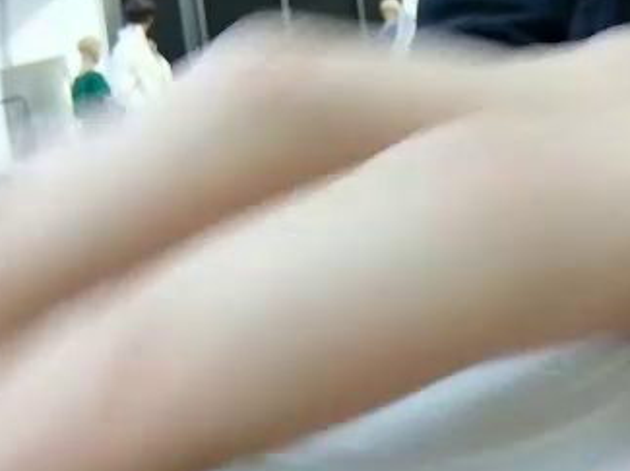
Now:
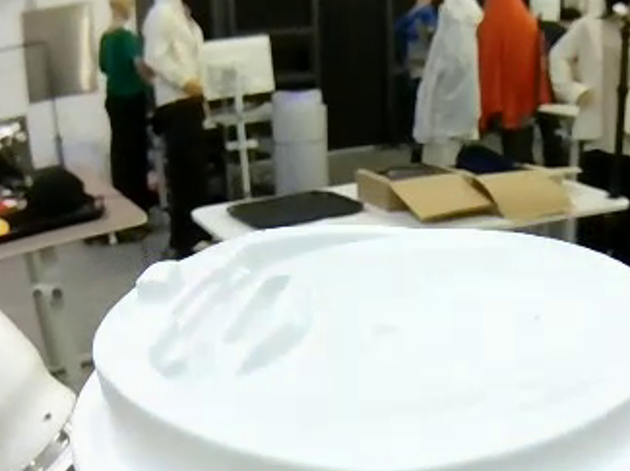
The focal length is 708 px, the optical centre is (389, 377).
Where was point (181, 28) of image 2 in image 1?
[147, 61]
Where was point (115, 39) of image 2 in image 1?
[86, 82]
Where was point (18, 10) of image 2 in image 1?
out of view
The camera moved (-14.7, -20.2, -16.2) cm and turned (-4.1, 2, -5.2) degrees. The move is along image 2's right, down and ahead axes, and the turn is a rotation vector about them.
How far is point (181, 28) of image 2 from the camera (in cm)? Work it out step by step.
Match in image 1: (147, 61)
Lens distortion: too large to triangulate
Depth ≈ 374.8 cm
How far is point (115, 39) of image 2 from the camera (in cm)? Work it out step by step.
Match in image 1: (86, 82)
Lens distortion: too large to triangulate
Depth ≈ 407.5 cm
